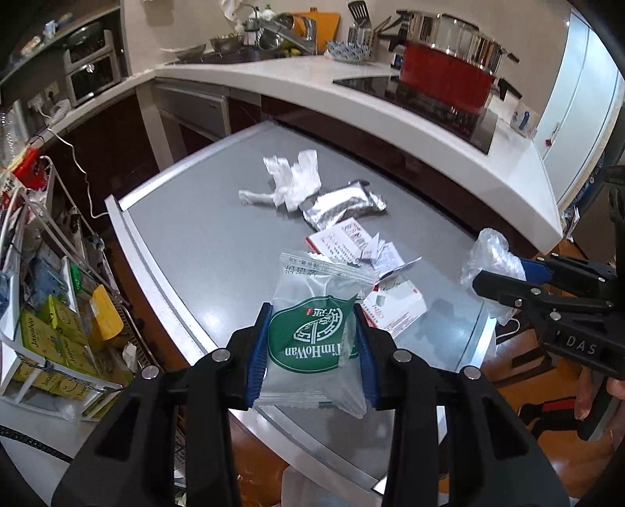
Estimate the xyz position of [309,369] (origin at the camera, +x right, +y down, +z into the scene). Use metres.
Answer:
(0.000, 0.047, 0.091)

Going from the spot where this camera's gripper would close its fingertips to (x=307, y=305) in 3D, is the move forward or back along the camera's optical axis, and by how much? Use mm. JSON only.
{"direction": "back", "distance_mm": 24}

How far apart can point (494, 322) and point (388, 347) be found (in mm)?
259

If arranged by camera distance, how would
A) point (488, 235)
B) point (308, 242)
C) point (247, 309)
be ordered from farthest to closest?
1. point (308, 242)
2. point (247, 309)
3. point (488, 235)

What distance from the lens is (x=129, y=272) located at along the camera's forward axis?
1.001 meters

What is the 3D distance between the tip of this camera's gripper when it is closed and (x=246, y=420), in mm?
119

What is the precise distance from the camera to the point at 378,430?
17.3 cm

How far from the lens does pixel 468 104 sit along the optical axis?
0.307 metres

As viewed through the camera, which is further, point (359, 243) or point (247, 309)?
point (359, 243)

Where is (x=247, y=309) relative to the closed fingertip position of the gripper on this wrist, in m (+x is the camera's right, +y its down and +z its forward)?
(-0.065, 0.022, 0.106)

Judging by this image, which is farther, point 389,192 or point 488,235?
point 389,192

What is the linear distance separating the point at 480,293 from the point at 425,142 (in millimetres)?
224

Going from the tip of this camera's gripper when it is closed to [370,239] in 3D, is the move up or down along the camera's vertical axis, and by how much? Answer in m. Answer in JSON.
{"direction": "up", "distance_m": 0.053}

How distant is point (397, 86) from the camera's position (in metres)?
0.385

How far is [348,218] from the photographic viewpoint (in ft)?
1.011

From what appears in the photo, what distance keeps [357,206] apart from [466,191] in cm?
15.8

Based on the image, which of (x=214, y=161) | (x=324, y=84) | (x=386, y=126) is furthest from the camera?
(x=214, y=161)

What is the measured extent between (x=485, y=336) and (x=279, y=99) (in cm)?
51.8

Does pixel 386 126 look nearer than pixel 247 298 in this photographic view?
No

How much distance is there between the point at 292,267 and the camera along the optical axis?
127 millimetres

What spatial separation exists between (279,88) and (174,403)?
476mm

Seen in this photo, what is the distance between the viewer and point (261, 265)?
268 millimetres

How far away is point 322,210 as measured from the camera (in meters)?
0.309

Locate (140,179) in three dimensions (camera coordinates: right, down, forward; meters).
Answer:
(-0.984, -0.437, 1.090)

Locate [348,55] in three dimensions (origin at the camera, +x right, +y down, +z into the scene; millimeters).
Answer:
(112, -582, 514)

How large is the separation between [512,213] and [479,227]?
2.69 inches

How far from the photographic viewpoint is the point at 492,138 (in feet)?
1.038
